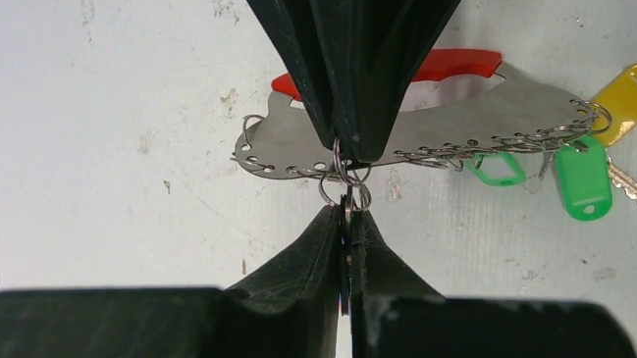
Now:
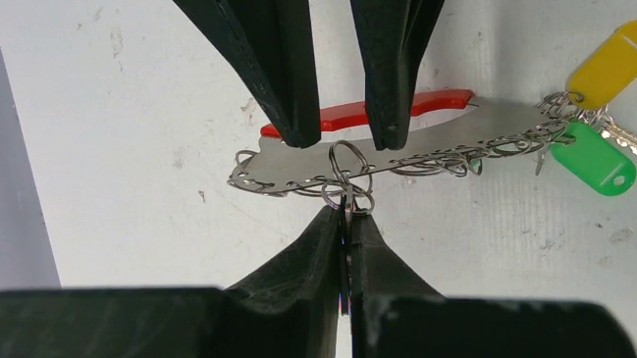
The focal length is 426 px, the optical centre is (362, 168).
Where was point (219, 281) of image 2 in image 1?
[177, 279]
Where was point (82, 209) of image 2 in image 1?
[29, 186]
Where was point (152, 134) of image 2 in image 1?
[118, 115]
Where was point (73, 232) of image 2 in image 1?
[15, 211]
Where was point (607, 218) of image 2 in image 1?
[592, 254]
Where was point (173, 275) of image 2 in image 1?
[126, 267]
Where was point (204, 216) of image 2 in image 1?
[167, 208]
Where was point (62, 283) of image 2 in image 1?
out of view
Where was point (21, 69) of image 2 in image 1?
out of view
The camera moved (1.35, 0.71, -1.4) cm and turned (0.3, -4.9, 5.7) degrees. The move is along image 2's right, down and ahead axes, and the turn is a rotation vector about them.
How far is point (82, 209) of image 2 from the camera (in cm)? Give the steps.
In image 1: (29, 186)
Lens distortion: small
Corrected for the turn = (29, 186) rotated by (-0.3, 4.9, -5.7) degrees = (87, 216)
Parallax in y = 216 - 209 = 7 px, too small to triangulate
Depth by eye ≈ 45.8 cm
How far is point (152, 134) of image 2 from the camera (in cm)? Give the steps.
In image 1: (118, 115)
Lens distortion: small
Corrected for the turn = (118, 115) rotated by (-0.3, 4.9, -5.7) degrees = (161, 141)
Parallax in x = 161 - 152 = 9 px, too small to triangulate
Depth by eye ≈ 38.0 cm
